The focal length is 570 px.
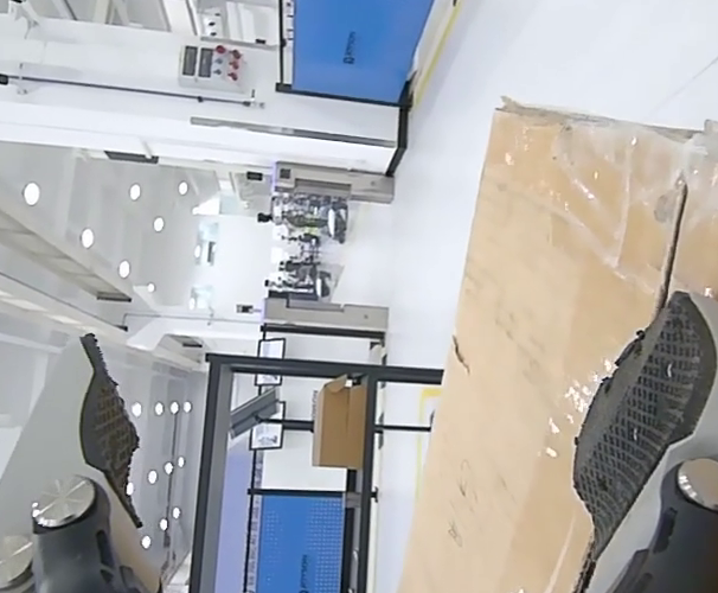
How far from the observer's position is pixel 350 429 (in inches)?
58.79

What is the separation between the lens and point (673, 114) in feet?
4.506

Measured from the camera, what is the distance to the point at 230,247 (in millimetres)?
6112

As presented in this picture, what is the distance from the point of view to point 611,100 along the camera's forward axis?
5.470 ft
